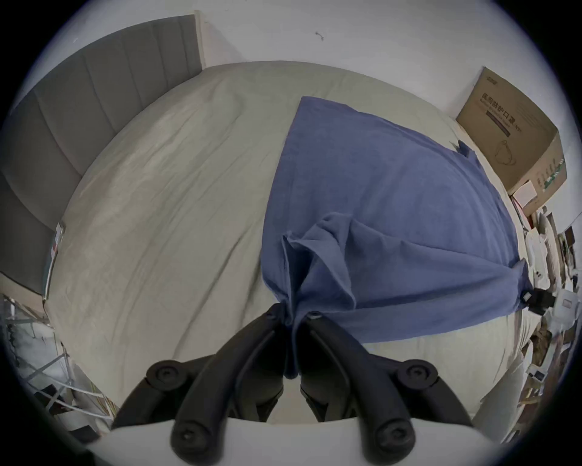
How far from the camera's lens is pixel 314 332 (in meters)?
0.071

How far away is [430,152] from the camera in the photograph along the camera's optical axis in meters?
0.229

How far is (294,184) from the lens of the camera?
0.608 feet

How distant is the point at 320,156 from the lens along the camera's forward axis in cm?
21.0

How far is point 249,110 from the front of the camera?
0.264m

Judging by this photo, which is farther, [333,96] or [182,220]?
[333,96]

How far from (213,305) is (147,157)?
0.273 m

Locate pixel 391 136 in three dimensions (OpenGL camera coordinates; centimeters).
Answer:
(17.9, 17.4, -24.2)

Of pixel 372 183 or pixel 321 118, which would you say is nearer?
pixel 372 183

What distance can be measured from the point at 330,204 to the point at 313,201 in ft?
0.061

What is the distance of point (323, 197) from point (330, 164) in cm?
5.5

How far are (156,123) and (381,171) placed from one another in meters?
0.467

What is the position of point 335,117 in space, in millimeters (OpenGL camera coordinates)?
(79, 209, -257)

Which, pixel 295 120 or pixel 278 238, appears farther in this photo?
pixel 295 120

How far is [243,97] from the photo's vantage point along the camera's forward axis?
0.968 ft

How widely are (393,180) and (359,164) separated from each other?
0.051 meters

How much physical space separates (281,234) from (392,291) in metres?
0.118

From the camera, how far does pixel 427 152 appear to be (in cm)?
22.8

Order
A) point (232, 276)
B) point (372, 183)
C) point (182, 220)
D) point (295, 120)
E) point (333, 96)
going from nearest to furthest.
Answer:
1. point (232, 276)
2. point (182, 220)
3. point (372, 183)
4. point (295, 120)
5. point (333, 96)

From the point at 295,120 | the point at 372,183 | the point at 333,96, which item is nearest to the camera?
the point at 372,183

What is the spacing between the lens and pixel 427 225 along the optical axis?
0.167 metres

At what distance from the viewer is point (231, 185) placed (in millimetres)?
182

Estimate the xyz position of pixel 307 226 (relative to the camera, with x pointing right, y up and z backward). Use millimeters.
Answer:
(16, 7, -165)
